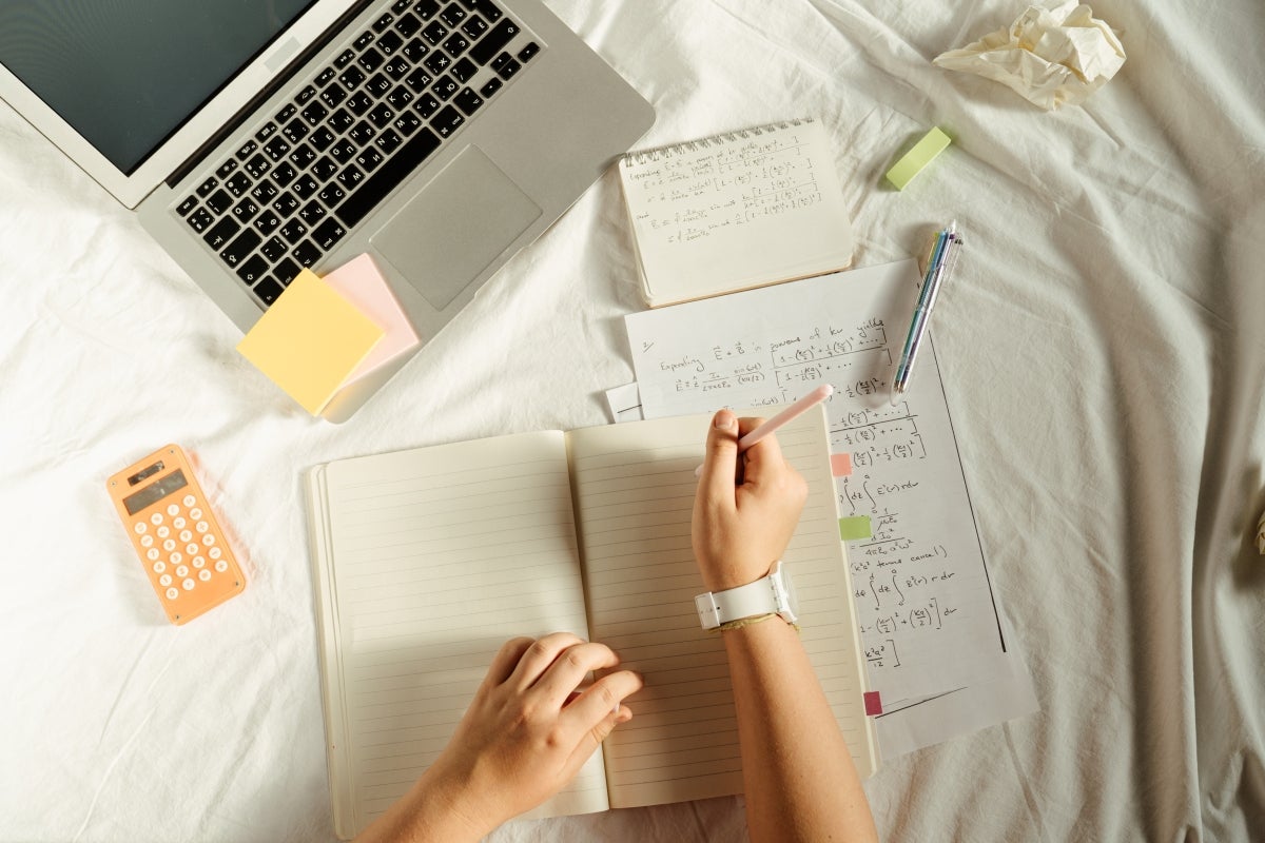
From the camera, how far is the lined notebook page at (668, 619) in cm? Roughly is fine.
Approximately 77 cm.

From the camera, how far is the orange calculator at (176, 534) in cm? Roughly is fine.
Approximately 80 cm.

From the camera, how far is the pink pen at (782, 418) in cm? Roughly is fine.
Approximately 67 cm.

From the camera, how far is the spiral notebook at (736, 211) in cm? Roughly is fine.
Approximately 82 cm.

